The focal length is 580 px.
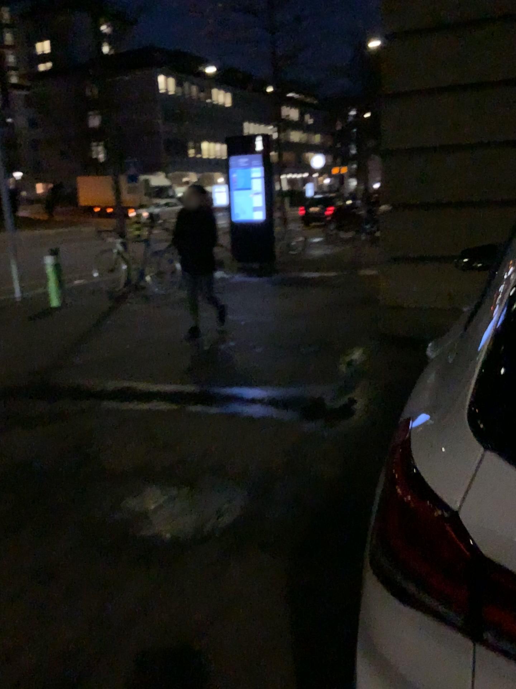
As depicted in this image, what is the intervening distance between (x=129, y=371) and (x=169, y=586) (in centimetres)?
282

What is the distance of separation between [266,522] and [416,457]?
1850 mm

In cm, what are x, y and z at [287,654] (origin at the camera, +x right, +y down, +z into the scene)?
(10, 103, 187)

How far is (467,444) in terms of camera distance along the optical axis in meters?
0.84

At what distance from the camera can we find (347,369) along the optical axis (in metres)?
4.78

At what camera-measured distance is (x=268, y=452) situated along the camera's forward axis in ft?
11.0

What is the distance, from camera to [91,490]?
9.63 ft

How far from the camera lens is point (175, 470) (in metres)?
3.13

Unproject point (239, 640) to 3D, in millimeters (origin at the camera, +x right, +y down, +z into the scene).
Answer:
(-59, 1015, 1930)

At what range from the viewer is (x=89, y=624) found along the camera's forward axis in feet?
6.64

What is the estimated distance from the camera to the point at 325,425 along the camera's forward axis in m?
3.75

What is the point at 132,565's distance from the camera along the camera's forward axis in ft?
7.68

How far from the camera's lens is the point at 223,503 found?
2799 millimetres

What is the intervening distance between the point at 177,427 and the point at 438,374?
276 centimetres

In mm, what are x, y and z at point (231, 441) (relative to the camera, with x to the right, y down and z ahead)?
(-157, 636, 3514)
